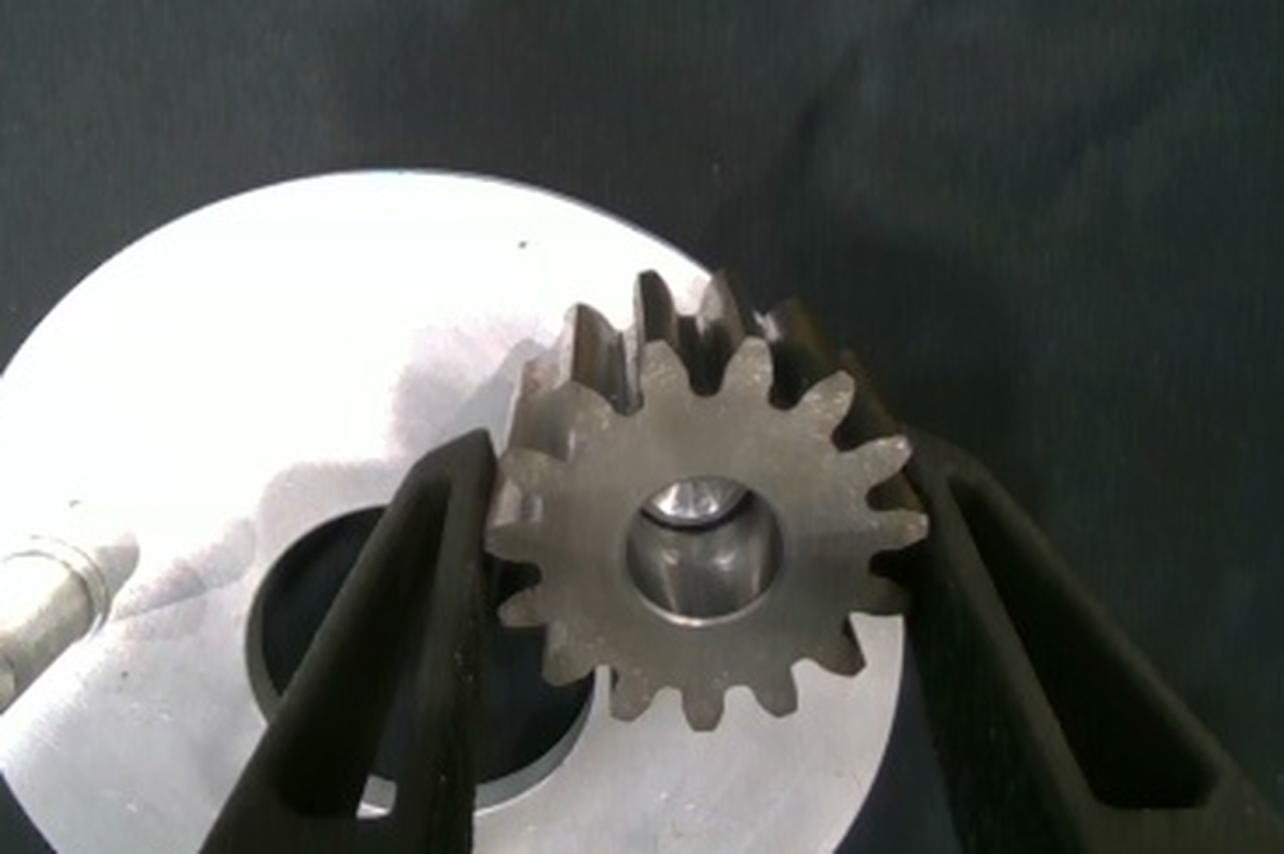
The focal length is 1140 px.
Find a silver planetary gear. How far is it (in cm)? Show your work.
Pixel: (687, 516)
Endpoints: (518, 391), (858, 649)
Size in the image = sqrt((858 - 518)^2 + (649 - 391)^2) = 427 px
Real size: about 4.0 cm
Distance = focal length * real size / size in the image = 1140 * 4.0 / 427 = 10.7 cm
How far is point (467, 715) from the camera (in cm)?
9.0
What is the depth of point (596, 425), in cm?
10.0
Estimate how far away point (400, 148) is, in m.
0.145
